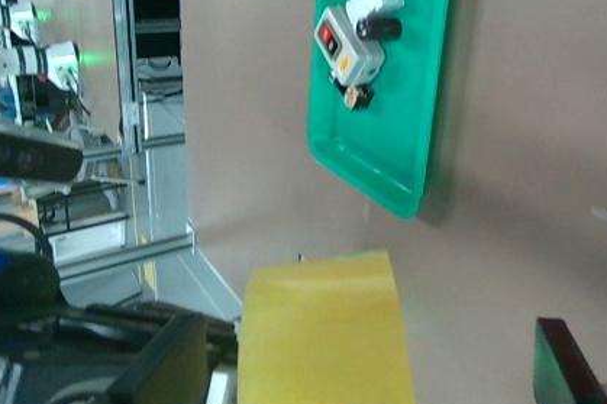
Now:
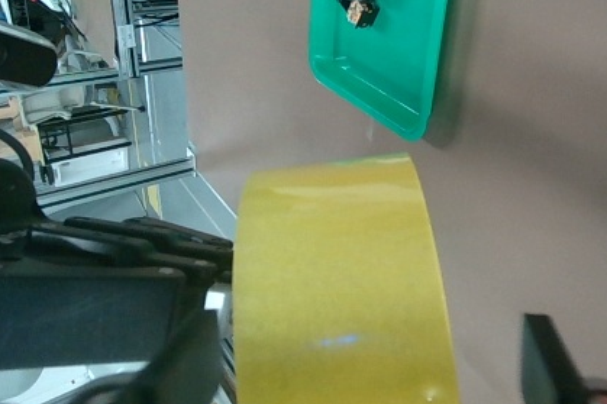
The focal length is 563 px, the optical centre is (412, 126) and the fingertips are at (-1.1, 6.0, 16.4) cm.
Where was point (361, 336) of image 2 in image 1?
out of view
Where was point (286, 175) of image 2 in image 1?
[284, 271]
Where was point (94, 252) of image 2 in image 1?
[114, 338]
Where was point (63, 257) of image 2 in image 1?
[85, 343]
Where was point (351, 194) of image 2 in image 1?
[338, 288]
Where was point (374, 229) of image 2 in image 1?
[356, 319]
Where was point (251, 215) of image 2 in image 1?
[253, 308]
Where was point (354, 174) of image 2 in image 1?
[342, 268]
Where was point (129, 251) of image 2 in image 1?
[144, 336]
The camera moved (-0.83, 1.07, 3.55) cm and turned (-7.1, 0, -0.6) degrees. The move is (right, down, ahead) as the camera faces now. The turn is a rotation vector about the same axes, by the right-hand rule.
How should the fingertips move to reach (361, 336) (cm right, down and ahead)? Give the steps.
Match in image 1: out of view, so can't triangulate
Depth by eye ≈ 13.4 cm
Right of the camera = (x − centre x) × depth / focal length = (361 − 412) × 13.4 / 563 = -1.2 cm
Down from the camera = (y − centre y) × depth / focal length = (336 − 126) × 13.4 / 563 = 5.0 cm
Offset = (right, down, depth) − fingertips = (-1.2, 5.0, 13.4) − (-1.1, 6.0, 16.4) = (-0.1, -1.0, -3.0) cm
Would closing now pinch that exact spot? maybe
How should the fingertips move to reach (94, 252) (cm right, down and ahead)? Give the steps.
Match in image 1: (114, 338)
Lens distortion: small
Without the rotation = (114, 338) rotated by (7.1, 0, 0.6) degrees = (123, 259)
Disparity in x = 123 − 94 = 29 px
Pixels from centre = 123 − 412 = -289 px
Depth = (focal length × move right − pixels from centre × move ahead) / disparity = (563 × (-0.83) − (-289) × 3.55) / 29 = (-467.29 − (-1025.95)) / 29 = 558.66 / 29 = 19.3 cm
Right of the camera ≈ -11.0 cm
Down from the camera ≈ 4.4 cm
Offset = (right, down, depth) − fingertips = (-11.0, 4.4, 19.3) − (-1.1, 6.0, 16.4) = (-9.9, -1.6, 2.9) cm
Would closing now pinch that exact spot? no
